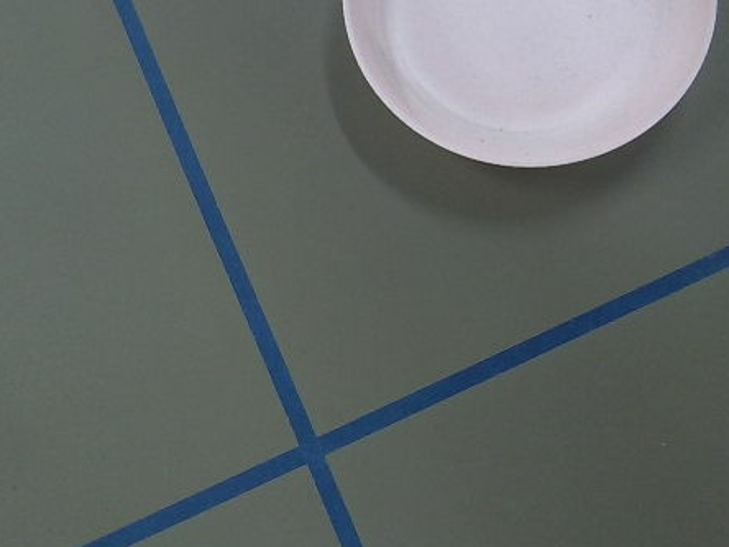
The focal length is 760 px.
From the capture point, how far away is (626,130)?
0.404 metres

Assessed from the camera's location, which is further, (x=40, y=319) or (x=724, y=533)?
(x=40, y=319)

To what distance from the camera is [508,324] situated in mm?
410

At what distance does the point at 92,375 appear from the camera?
420 millimetres

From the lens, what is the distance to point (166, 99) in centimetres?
44.0

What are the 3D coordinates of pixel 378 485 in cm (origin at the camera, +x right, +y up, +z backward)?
(0.7, -11.0, -40.3)

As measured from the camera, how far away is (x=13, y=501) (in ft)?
1.358

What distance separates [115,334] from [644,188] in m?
0.301

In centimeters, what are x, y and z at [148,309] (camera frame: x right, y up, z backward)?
(-11.9, -2.0, -42.3)

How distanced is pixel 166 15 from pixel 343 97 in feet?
0.389

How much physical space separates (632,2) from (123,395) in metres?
0.357

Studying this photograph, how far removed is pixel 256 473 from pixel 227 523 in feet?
0.095

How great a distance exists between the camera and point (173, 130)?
437 millimetres

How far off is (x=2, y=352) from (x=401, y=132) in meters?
0.253

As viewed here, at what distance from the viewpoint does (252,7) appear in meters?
0.444

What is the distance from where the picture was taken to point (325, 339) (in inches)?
16.35

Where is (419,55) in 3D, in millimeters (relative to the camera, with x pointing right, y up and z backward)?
(31, 124, -426)

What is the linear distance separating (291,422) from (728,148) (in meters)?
0.281

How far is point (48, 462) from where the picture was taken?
1.363 ft

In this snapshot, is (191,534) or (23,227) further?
(23,227)
